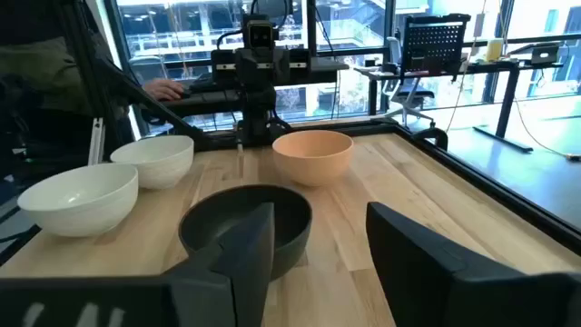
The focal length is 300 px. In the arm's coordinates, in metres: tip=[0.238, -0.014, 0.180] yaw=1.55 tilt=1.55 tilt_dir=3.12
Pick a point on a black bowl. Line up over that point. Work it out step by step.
Black bowl: pixel (219, 212)
Spot straight below the gripper: below the picture
Error right in the picture ≈ -0.120 m
Error up in the picture ≈ 0.251 m
Picture right, in the arm's axes = (cos(yaw), sin(yaw)) = (cos(1.55), sin(1.55)) = (0.021, 1.000)
Picture up, in the arm's axes = (-sin(yaw), cos(yaw)) = (-1.000, 0.021)
Move = error right × picture right + error up × picture up = -0.120 × (0.021, 1.000) + 0.251 × (-1.000, 0.021) = (-0.254, -0.115) m
Target = tip + move = (0.238, -0.014) + (-0.254, -0.115) = (-0.016, -0.129) m
Length of the move = √((-0.254)² + (-0.115)²) = 0.279 m
Lined up already (within 0.02 m)? 0.279 ≥ 0.02, so no
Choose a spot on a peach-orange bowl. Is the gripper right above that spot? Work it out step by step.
Peach-orange bowl: pixel (313, 167)
Spot straight below the gripper: below the picture
Error right in the picture ≈ 0.013 m
Error up in the picture ≈ 0.371 m
Picture right, in the arm's axes = (cos(yaw), sin(yaw)) = (cos(1.55), sin(1.55)) = (0.021, 1.000)
Picture up, in the arm's axes = (-sin(yaw), cos(yaw)) = (-1.000, 0.021)
Move = error right × picture right + error up × picture up = 0.013 × (0.021, 1.000) + 0.371 × (-1.000, 0.021) = (-0.371, 0.021) m
Target = tip + move = (0.238, -0.014) + (-0.371, 0.021) = (-0.133, 0.007) m
Length of the move = √((-0.371)² + 0.021²) = 0.372 m
Lined up (within 0.02 m)? 0.372 ≥ 0.02, so no
